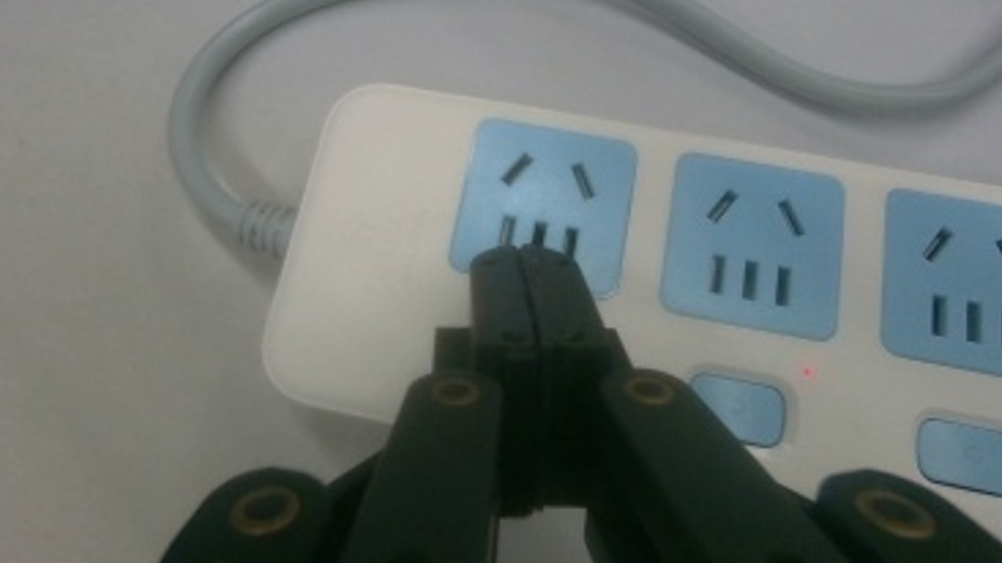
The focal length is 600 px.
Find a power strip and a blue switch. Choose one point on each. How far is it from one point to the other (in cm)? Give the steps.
Power strip: at (823, 285), depth: about 11.5 cm
Blue switch: at (967, 452), depth: about 10.7 cm
Gap in the image plane: about 3.7 cm
Depth gap = 11.5 - 10.7 = 0.8 cm
Straight-line distance = sqrt(gap in the image plane^2 + depth gap^2) = sqrt(3.7^2 + 0.8^2) = 3.8 cm
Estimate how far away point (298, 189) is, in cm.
15.7
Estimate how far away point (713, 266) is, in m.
0.117
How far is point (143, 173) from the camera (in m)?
0.160
